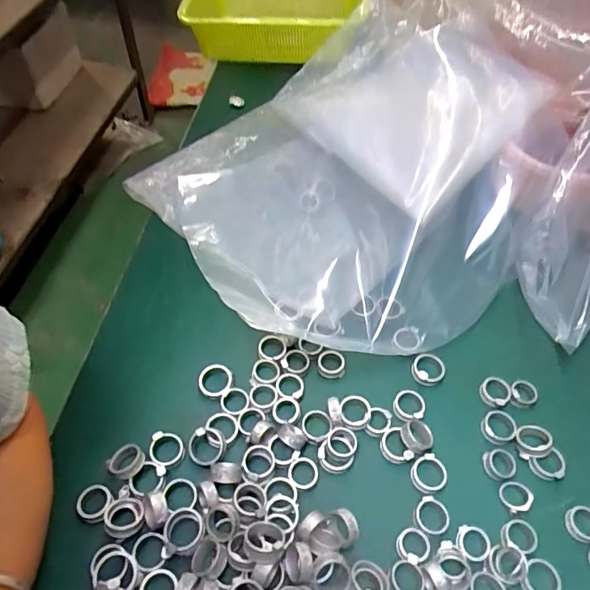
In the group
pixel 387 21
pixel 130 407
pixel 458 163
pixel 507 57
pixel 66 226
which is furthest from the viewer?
pixel 66 226

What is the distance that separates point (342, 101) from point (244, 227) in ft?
0.68

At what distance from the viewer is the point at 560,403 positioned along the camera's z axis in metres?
0.43

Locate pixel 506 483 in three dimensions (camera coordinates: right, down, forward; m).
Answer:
(0.164, 0.147, 0.386)

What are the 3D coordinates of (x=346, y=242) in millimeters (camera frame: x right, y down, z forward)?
(54, -54, 510)

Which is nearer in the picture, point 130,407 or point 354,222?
point 130,407

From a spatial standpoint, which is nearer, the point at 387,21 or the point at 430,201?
the point at 430,201

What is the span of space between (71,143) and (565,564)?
4.963ft

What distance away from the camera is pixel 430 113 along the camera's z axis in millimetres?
511

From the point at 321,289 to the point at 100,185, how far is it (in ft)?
4.78

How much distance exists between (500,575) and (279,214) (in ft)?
1.25

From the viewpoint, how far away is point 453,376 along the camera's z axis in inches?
17.25

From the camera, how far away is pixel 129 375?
445 millimetres

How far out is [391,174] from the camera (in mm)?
540

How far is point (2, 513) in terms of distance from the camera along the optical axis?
323 millimetres

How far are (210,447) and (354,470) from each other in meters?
0.12

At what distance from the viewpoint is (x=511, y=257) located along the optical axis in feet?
1.65

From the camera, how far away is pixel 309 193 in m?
0.55

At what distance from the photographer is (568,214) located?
1.622 ft

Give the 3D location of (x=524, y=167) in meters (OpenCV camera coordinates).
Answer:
(0.222, -0.123, 0.476)

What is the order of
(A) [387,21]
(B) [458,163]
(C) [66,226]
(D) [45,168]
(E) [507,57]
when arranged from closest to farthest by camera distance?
(B) [458,163]
(E) [507,57]
(A) [387,21]
(D) [45,168]
(C) [66,226]

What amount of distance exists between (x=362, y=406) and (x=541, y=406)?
0.15 m

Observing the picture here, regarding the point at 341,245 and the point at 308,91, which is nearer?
the point at 341,245
